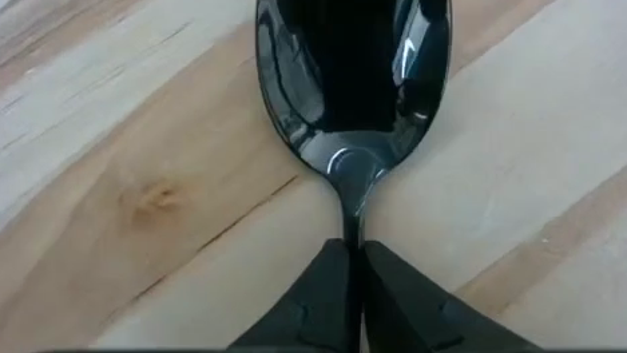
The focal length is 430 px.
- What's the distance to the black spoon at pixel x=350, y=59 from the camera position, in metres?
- approx. 0.095 m
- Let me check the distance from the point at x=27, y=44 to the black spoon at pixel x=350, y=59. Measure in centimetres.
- approx. 8.3 cm
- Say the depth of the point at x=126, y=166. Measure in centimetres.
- approx. 10.9 cm
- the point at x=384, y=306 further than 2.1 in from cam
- yep
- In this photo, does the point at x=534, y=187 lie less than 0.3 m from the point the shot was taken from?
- yep
